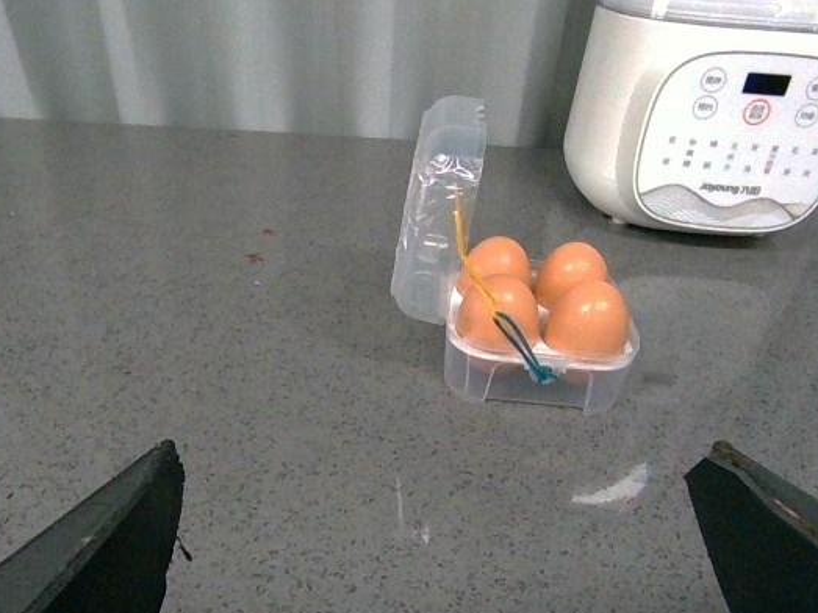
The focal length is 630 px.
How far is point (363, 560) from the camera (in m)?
0.245
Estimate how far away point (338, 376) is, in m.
0.345
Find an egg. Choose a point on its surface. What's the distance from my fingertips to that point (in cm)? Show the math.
Where the fingertips would meet: pixel (435, 464), depth: about 10.2 cm
Egg: pixel (588, 319), depth: about 30.8 cm
Forward = object depth - fingertip depth = 30.8 - 10.2 = 20.6 cm
Right of the fingertips: about 9.4 cm
Down from the fingertips: about -2.8 cm
Total distance = sqrt(forward^2 + right^2 + down^2) = sqrt(20.6^2 + 9.4^2 + (-2.8)^2) = 22.8 cm
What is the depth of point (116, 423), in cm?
30.5
